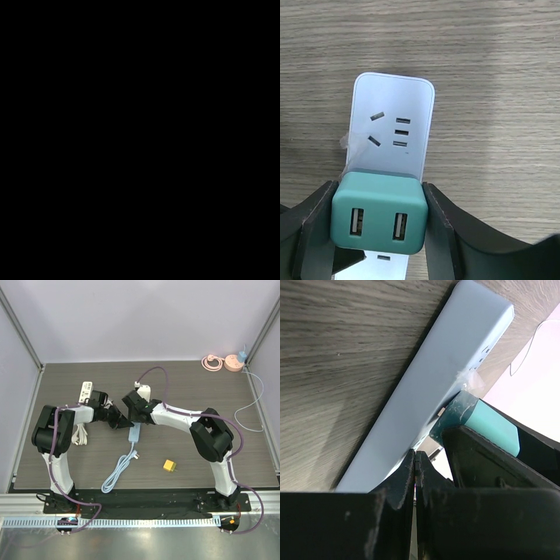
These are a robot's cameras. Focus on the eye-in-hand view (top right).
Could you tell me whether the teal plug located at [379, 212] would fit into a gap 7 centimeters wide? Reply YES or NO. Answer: YES.
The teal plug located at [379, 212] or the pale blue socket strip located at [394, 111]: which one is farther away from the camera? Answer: The pale blue socket strip.
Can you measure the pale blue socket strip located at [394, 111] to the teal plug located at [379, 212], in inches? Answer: Roughly 2.4 inches.
